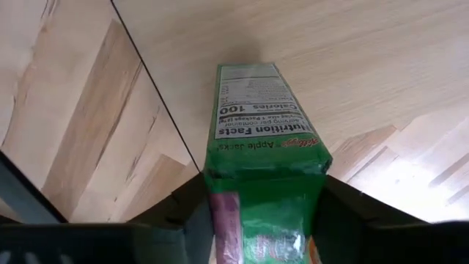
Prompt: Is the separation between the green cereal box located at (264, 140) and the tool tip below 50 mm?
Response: Yes

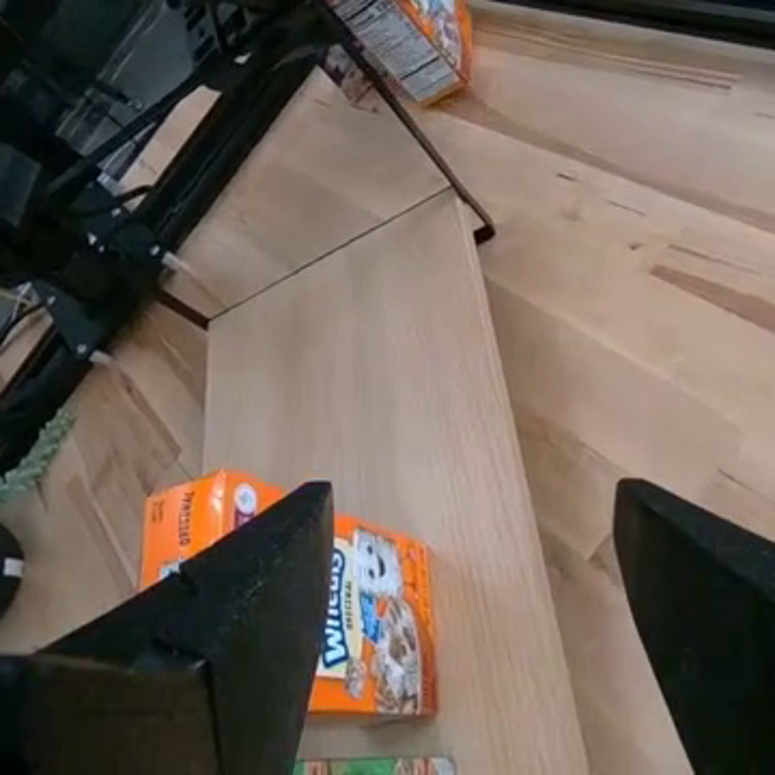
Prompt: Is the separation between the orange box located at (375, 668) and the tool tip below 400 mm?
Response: Yes

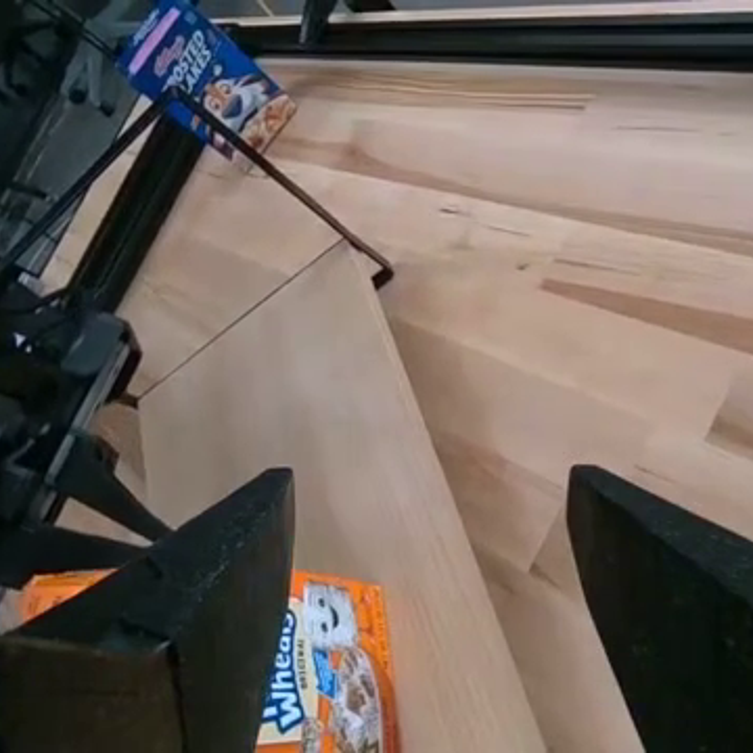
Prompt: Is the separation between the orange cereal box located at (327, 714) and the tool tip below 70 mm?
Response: No

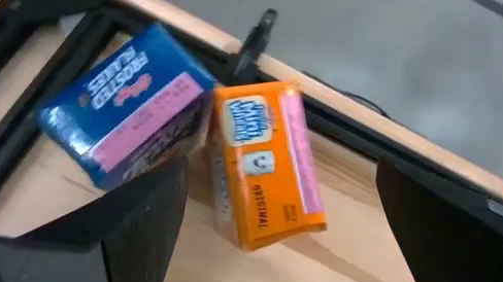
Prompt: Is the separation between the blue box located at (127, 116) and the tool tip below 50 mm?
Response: No

